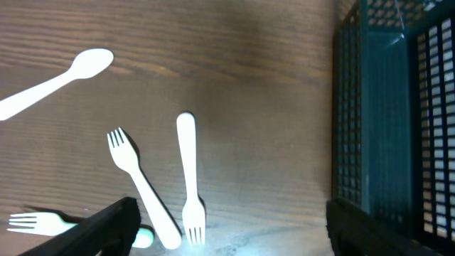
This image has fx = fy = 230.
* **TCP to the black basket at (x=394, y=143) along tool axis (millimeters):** 187
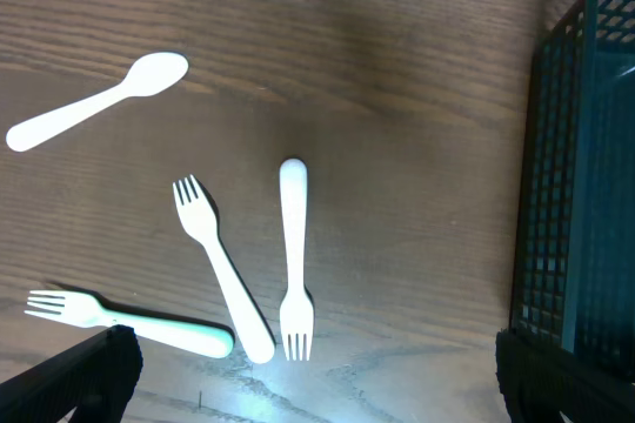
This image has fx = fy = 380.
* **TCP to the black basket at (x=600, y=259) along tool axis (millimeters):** 188
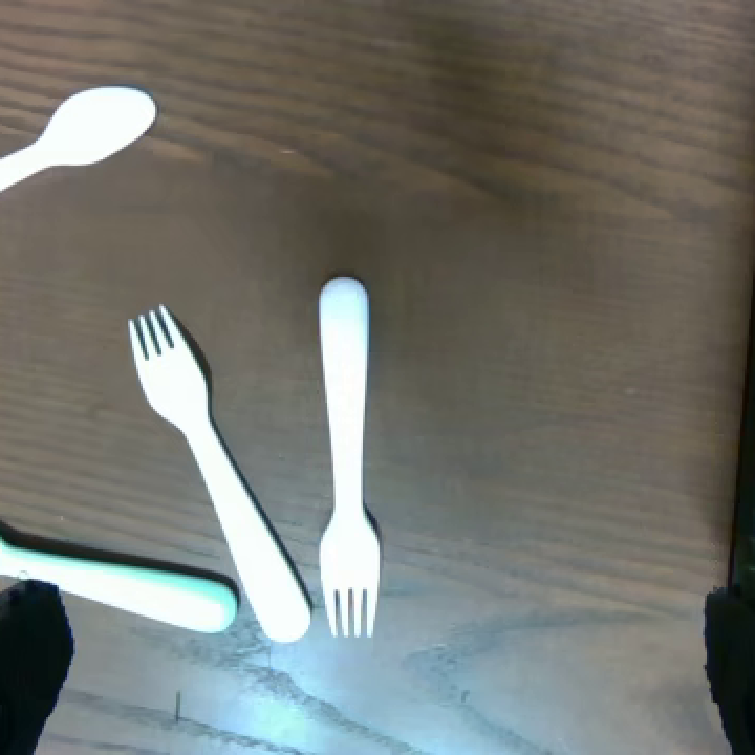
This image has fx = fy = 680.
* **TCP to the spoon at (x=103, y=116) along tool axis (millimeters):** 268
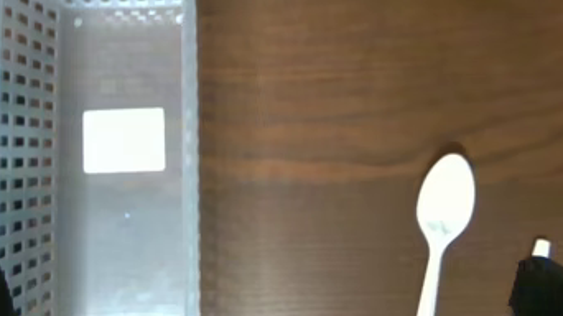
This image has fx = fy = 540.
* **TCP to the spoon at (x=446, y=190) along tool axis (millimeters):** 250
